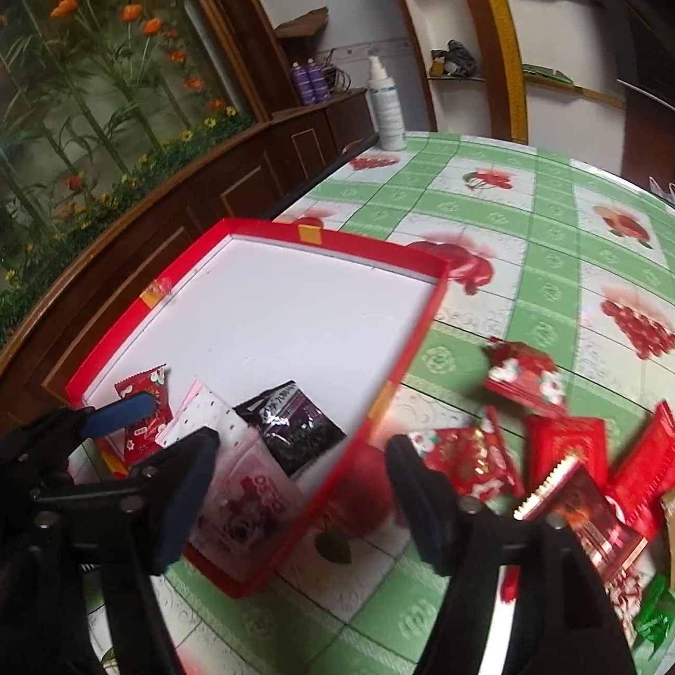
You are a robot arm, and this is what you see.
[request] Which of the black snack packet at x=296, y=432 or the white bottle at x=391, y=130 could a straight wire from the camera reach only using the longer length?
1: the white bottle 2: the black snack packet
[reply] 1: the white bottle
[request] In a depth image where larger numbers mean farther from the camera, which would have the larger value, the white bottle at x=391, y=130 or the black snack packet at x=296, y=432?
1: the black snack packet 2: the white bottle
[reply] 2: the white bottle
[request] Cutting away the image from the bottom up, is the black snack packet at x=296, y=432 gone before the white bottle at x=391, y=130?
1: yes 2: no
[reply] 1: yes
